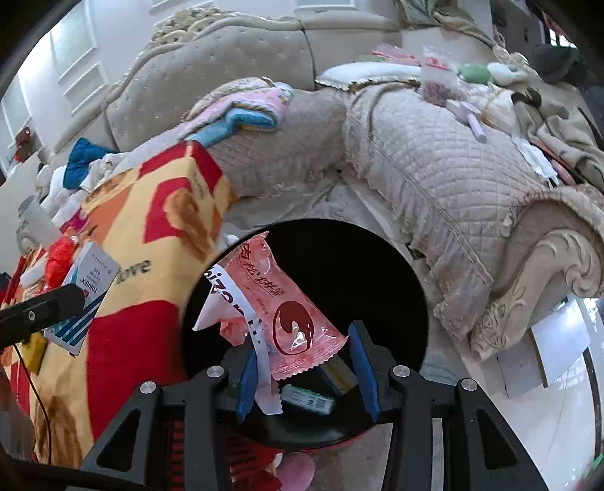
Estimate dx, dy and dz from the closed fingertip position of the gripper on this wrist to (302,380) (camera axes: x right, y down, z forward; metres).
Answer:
(-0.003, 0.134, 0.195)

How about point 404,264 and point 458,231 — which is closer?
point 404,264

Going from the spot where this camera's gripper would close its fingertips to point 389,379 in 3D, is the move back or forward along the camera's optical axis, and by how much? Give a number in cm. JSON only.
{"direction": "back", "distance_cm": 5.5}

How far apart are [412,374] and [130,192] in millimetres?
510

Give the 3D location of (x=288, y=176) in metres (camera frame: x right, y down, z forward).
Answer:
(-0.070, -0.431, 1.040)

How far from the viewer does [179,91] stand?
985 mm

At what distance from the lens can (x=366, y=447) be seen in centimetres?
43.4

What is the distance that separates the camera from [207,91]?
104.3 centimetres

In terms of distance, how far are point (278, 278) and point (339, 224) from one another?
0.353 feet

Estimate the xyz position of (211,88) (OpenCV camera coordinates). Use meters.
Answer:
(-0.568, -1.107, 1.040)

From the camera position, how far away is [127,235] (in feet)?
0.814

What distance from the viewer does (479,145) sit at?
1.326ft

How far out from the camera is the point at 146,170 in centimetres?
40.0

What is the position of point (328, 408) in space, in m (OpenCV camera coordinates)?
(0.033, 0.192, 0.276)

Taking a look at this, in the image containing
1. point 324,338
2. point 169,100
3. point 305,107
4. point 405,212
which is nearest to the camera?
point 324,338

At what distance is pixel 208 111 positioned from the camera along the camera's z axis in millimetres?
782

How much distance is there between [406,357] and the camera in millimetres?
161

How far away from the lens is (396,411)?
2.43 inches

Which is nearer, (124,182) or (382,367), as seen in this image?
(382,367)

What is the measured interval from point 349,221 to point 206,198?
61.4cm

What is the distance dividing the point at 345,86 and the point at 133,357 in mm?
1306

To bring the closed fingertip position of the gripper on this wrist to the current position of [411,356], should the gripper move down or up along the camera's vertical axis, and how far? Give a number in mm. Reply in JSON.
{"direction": "down", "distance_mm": 30}

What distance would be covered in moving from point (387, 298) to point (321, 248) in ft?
0.273

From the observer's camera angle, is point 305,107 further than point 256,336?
Yes

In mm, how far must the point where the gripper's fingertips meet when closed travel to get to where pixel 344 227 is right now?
120

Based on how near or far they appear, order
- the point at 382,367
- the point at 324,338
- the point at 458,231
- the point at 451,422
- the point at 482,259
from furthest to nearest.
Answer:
1. the point at 458,231
2. the point at 482,259
3. the point at 324,338
4. the point at 382,367
5. the point at 451,422

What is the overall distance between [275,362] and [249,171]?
1.005 m
